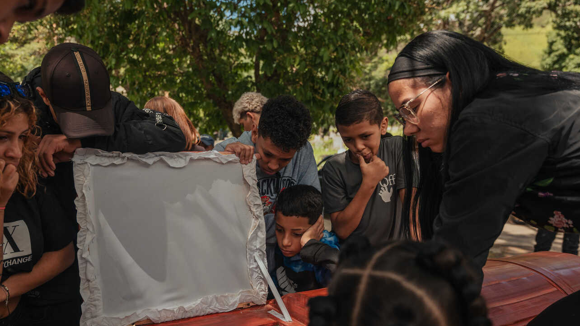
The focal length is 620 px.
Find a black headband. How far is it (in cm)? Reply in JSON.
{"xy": [411, 69], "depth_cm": 139.3}
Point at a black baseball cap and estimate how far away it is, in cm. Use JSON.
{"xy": [78, 90], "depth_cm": 162.6}
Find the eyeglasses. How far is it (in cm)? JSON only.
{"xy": [3, 88], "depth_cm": 150.3}
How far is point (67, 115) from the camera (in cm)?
162.8
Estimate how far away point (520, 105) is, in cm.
124.6
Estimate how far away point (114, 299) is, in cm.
159.6
